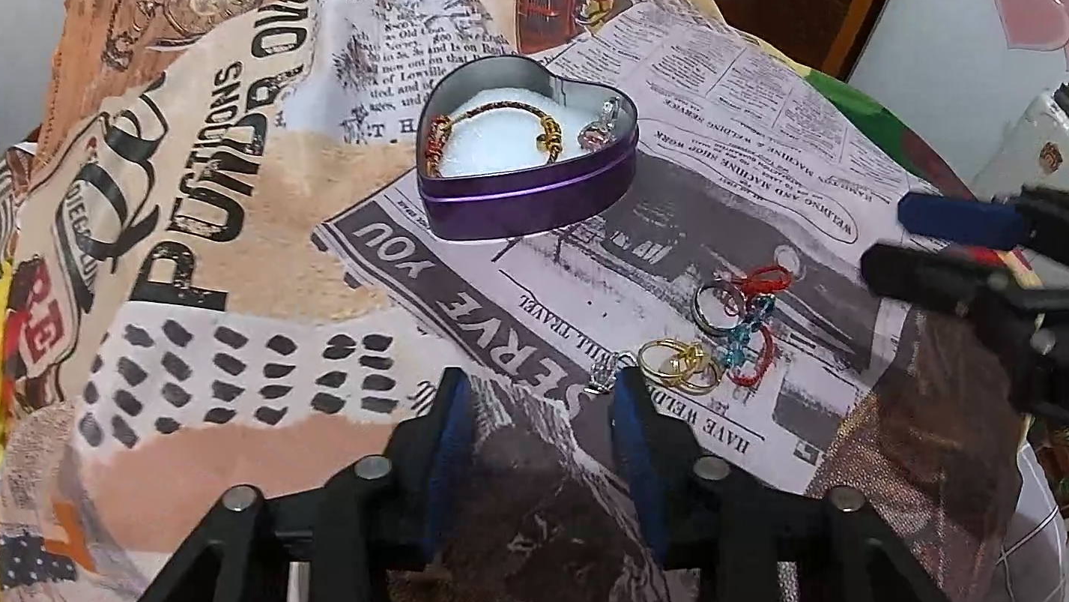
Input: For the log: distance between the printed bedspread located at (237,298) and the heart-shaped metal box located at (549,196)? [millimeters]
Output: About 127 mm apart.
